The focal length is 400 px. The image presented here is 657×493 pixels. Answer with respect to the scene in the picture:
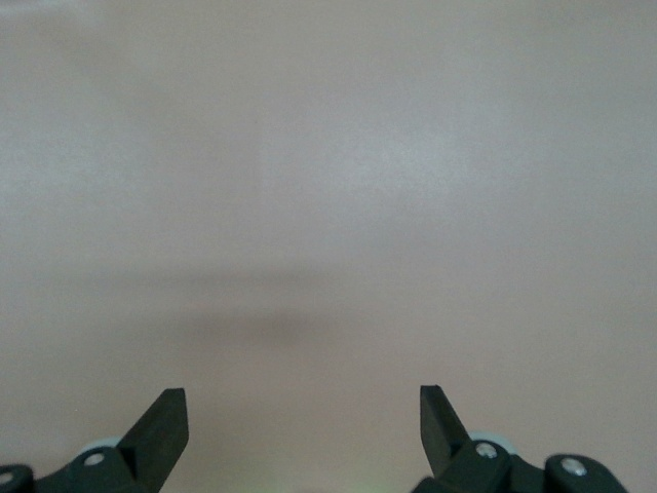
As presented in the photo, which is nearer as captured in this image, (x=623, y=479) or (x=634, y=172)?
(x=634, y=172)

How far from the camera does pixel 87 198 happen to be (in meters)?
0.651

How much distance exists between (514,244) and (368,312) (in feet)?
0.864

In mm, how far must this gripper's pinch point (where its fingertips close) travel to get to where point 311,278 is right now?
493

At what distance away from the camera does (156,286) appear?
66.2cm

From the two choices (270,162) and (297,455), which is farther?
(297,455)

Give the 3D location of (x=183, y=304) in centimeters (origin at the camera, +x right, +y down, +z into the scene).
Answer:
(-24.8, 9.4, 66.4)

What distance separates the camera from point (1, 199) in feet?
2.143

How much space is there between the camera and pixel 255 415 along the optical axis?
0.680m

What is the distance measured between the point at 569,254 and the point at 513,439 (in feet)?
1.074

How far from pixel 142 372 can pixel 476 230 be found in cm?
61.1

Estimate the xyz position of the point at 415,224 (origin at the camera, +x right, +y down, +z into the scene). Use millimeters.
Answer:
(136, -38, 644)

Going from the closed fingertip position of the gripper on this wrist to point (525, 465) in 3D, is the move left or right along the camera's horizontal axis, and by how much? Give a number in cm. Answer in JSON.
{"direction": "right", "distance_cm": 6.4}

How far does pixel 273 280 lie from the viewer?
0.657 meters

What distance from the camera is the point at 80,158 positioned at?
645 mm

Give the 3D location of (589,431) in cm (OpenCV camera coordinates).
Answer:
(44.1, 31.3, 67.0)

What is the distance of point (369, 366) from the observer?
2.192 feet

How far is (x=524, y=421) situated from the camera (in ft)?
2.201

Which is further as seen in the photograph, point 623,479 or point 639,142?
point 623,479

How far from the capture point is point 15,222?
2.154ft

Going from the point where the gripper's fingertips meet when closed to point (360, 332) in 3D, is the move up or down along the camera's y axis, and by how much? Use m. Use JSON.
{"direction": "down", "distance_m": 0.080}

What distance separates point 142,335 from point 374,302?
0.396 meters

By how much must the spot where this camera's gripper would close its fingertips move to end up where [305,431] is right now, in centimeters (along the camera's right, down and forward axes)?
(-3.3, 25.7, 51.7)

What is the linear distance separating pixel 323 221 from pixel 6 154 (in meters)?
0.532

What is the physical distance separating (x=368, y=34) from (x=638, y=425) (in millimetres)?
787
